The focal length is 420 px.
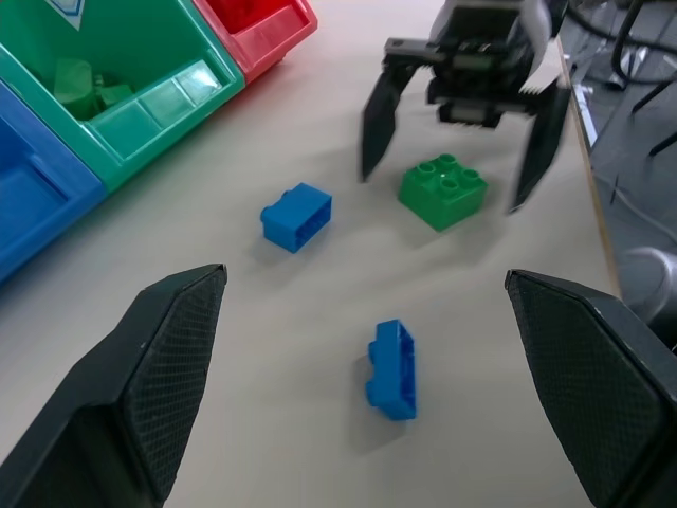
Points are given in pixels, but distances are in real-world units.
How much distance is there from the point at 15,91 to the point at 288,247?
0.408ft

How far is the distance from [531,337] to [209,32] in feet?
0.80

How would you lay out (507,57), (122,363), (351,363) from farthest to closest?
(507,57) → (351,363) → (122,363)

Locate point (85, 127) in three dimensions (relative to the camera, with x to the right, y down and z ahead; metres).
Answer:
(-0.110, -0.056, 0.179)

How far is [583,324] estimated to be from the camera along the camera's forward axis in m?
0.07

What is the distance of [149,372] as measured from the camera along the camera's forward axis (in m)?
0.06

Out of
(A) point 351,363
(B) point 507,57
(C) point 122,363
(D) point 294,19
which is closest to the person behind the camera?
(C) point 122,363

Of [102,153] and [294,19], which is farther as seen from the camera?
[294,19]

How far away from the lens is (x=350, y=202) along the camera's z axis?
0.732 feet

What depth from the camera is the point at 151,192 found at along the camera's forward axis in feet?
0.73

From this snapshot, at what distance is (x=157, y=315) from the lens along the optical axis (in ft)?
0.23

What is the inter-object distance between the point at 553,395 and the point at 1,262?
6.94 inches

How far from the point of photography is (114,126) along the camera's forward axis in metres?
0.19

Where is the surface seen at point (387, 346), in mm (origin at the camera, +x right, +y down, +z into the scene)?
(17, 32, 147)

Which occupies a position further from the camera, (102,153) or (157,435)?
(102,153)

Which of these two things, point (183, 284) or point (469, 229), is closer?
point (183, 284)

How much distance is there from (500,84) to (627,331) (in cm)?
18.8

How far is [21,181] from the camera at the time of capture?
0.16 meters

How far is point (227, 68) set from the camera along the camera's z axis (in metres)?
0.25

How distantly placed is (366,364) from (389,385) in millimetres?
20

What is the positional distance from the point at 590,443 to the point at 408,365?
83mm

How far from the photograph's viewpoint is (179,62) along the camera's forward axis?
9.95 inches

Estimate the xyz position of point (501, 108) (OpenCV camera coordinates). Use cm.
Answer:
(8.9, -8.0, 22.6)
